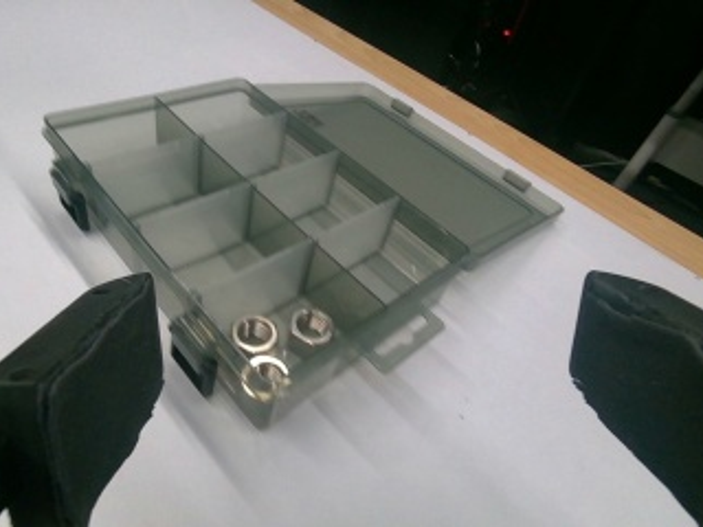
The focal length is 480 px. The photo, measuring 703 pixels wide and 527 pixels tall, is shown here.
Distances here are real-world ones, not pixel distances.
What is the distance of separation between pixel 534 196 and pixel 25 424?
350mm

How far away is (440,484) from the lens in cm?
19.9

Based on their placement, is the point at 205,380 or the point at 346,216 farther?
the point at 346,216

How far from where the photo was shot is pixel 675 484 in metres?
0.071

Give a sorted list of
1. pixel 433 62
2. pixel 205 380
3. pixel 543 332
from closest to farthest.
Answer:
pixel 205 380 → pixel 543 332 → pixel 433 62

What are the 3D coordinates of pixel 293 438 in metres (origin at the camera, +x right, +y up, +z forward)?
(-0.024, -0.072, 0.196)

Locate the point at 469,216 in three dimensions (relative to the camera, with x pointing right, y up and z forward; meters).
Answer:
(0.078, 0.032, 0.326)

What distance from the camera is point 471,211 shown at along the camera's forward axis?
12.98 inches

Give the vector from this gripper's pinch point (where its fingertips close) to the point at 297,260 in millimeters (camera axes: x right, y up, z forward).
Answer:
(-27, 8, 109)

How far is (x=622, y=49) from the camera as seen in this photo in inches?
54.81

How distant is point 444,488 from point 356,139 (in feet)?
0.826

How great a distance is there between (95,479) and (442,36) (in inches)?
76.94

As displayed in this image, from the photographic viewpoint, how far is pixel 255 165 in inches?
12.00

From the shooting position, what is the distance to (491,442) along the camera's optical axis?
0.218 m

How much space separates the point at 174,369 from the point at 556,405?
18.4 cm

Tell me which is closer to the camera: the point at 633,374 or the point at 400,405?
the point at 633,374

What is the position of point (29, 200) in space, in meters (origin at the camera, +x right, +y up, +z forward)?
(-0.177, 0.035, 0.251)

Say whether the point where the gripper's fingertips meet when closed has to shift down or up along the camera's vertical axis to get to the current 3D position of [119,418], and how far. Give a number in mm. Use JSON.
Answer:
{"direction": "down", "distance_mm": 18}

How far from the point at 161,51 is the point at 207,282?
0.274m

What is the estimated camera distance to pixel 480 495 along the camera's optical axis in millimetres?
200

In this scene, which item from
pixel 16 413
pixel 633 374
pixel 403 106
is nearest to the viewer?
pixel 16 413

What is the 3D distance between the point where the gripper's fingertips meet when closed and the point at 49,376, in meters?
0.069

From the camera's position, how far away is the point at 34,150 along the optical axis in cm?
28.0

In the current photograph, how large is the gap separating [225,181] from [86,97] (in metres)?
0.164

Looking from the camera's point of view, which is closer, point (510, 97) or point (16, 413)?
point (16, 413)

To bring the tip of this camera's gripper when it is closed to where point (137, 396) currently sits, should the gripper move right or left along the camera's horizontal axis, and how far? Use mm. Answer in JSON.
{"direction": "left", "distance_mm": 38}

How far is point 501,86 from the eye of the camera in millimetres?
1708
